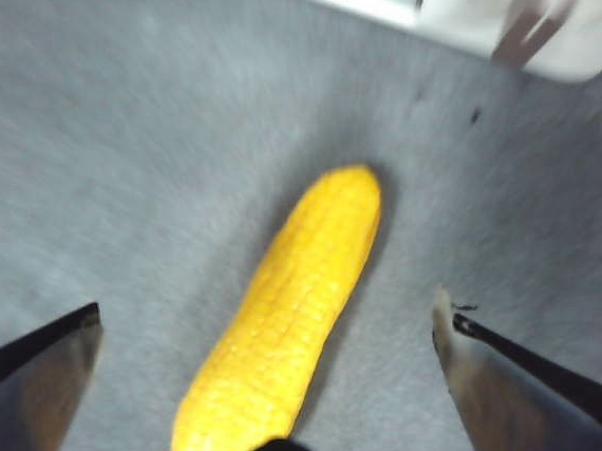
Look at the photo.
How far are the gripper fingertips from the corn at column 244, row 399? Tell me briefly. -> Close to 4.5 centimeters.
